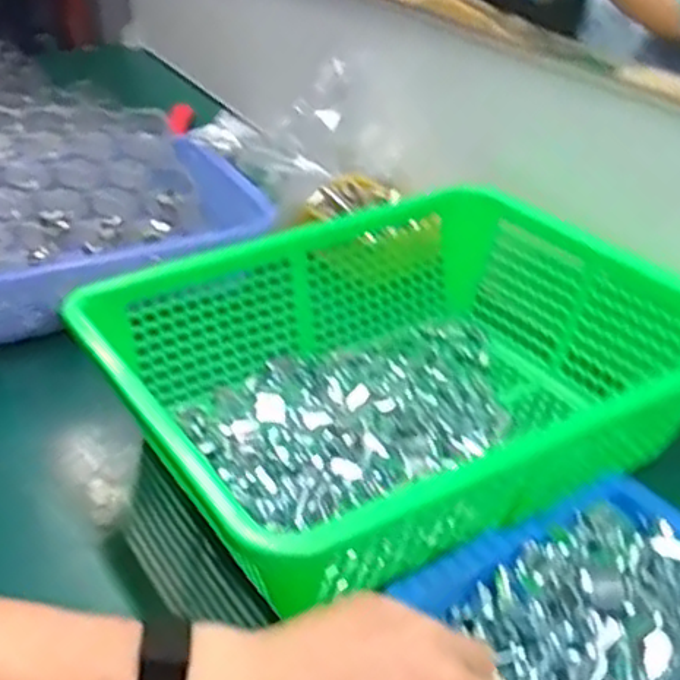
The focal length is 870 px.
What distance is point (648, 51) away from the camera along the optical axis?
1.482 m

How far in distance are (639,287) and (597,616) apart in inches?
10.81

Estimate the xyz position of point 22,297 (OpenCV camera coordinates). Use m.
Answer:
(-0.272, -0.037, 0.726)

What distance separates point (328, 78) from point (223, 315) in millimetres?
360

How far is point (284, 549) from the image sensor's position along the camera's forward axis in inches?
16.62

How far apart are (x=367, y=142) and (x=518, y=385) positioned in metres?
0.332

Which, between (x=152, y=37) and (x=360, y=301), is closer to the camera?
(x=360, y=301)

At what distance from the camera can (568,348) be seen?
0.720 metres

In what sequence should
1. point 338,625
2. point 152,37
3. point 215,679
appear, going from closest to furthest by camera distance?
point 215,679 → point 338,625 → point 152,37

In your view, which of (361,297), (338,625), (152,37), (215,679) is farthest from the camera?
(152,37)

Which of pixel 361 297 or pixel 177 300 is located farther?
pixel 361 297

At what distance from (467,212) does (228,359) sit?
9.84 inches

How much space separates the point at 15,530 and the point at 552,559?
1.203ft

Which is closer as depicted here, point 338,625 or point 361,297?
point 338,625

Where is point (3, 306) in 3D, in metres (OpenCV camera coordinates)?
(-0.287, -0.029, 0.722)

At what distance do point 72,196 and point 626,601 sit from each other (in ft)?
2.047

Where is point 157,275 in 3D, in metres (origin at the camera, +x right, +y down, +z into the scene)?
(-0.138, -0.048, 0.648)

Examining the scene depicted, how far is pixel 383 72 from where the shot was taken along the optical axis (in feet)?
3.483

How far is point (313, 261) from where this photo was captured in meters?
0.720

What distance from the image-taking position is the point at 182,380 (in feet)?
2.218

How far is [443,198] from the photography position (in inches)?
30.66

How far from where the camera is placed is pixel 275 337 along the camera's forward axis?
0.713m

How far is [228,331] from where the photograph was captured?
0.690m
